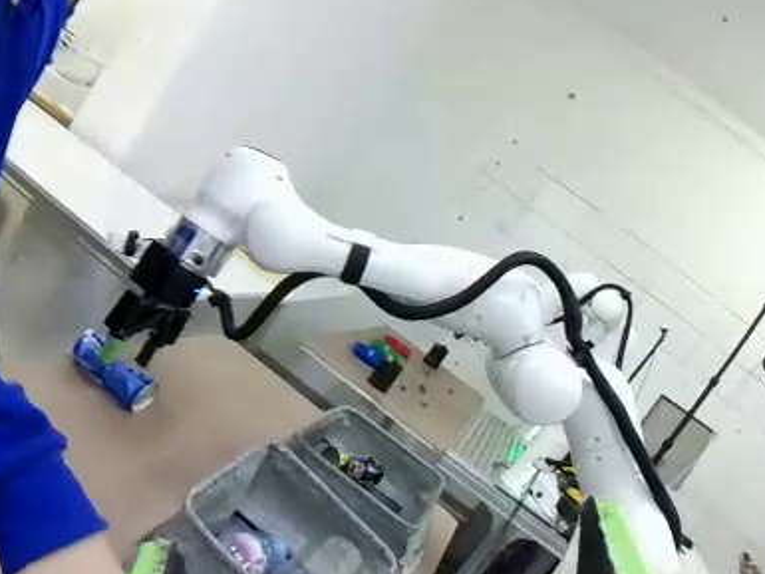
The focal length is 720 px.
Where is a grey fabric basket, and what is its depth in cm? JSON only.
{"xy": [271, 487], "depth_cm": 87.5}
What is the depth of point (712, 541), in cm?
315.2
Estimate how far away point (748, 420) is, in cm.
305.0
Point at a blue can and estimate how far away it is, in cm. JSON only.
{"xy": [126, 380], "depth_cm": 93.0}
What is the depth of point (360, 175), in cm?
340.7
